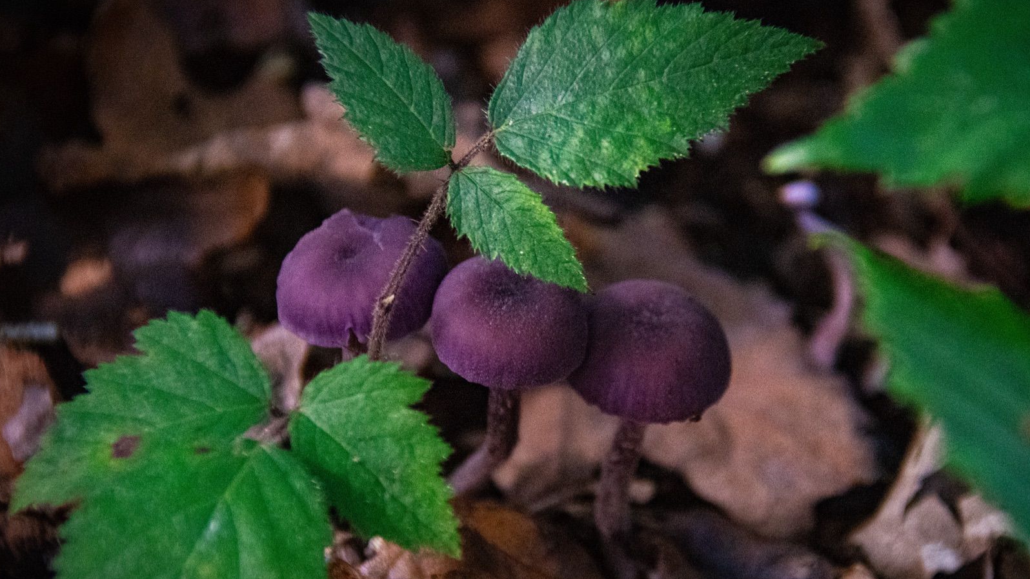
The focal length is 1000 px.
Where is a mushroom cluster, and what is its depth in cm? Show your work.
Location: (516, 344)
Edges: (284, 263), (706, 406)
Size in pixels = √((706 - 284)² + (406 - 263)²) = 446 px
Real size ≈ 8.1 cm
Depth = focal length · real size / size in pixels = 1000 · 8.1 / 446 = 18.2 cm
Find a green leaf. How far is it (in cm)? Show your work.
Location: (630, 86)
Edges: (493, 125), (816, 42)
Size in pixels = √((816 - 493)² + (125 - 42)²) = 333 px
Real size ≈ 5.1 cm
Depth = focal length · real size / size in pixels = 1000 · 5.1 / 333 = 15.3 cm
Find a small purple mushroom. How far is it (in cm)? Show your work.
Location: (646, 378)
Edges: (605, 545), (670, 285)
Size in pixels = √((670 - 605)² + (545 - 285)²) = 268 px
Real size ≈ 5.0 cm
Depth = focal length · real size / size in pixels = 1000 · 5.0 / 268 = 18.7 cm
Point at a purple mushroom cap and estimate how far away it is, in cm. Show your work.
Location: (353, 278)
Edges: (276, 300), (444, 254)
Size in pixels = √((444 - 276)² + (300 - 254)²) = 174 px
Real size ≈ 3.1 cm
Depth = focal length · real size / size in pixels = 1000 · 3.1 / 174 = 17.8 cm
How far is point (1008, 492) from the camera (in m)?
0.10
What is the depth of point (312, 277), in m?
0.18
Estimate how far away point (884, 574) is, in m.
0.22
